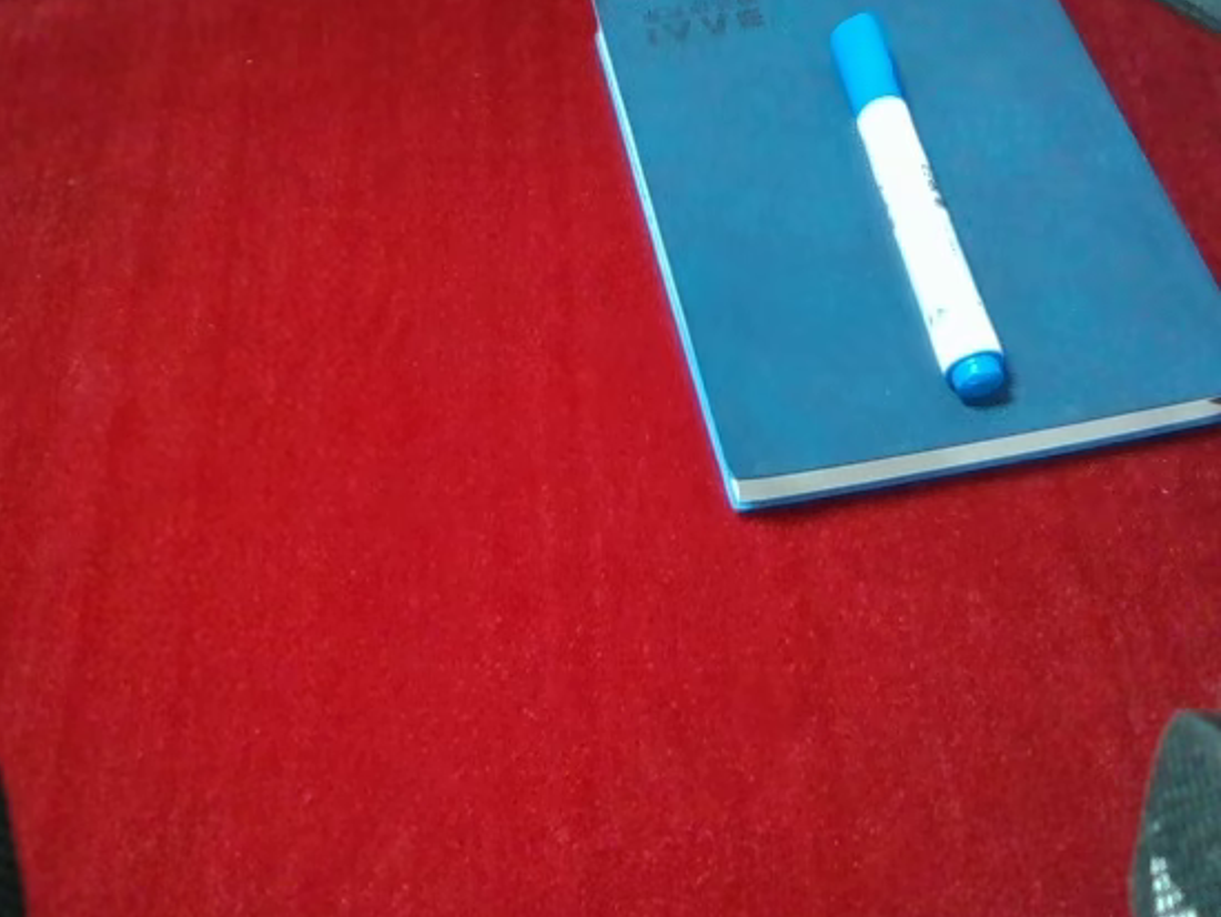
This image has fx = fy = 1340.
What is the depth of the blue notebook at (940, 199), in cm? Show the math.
True size ≈ 15.3 cm
Edges: (658, 256), (1144, 159)
Size in pixels = sqrt((1144 - 658)^2 + (256 - 159)^2) = 496 px
Depth = focal length * true size / size in pixels = 1340 * 15.3 / 496 = 41.3 cm
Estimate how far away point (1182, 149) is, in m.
0.429
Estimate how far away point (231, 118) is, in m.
0.476
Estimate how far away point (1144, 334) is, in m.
0.390
